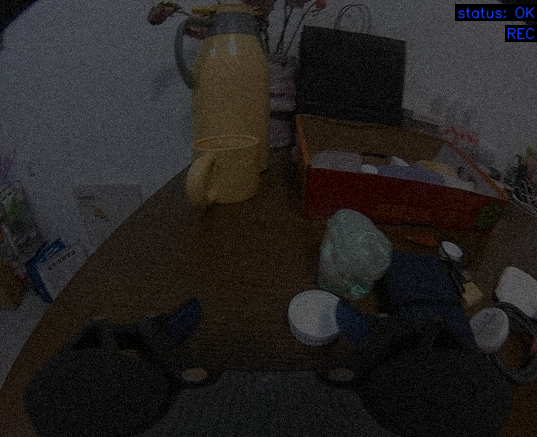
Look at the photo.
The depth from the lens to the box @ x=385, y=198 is 263 millimeters.
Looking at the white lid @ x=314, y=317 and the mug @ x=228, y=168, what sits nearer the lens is the white lid.
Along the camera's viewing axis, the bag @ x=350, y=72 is 454 millimeters out.
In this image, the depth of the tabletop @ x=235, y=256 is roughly 239 millimeters.
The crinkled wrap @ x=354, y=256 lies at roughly 170 millimeters from the camera.
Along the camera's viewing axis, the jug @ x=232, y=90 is 329 millimeters out.
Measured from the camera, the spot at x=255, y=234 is 270 millimeters away.
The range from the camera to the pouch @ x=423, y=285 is 165 millimeters.
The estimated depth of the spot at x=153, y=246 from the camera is 248 millimeters.
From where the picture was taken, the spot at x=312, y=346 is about 158 millimeters away.
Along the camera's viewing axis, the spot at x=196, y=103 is 349 millimeters out.
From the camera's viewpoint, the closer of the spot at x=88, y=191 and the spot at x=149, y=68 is the spot at x=149, y=68.
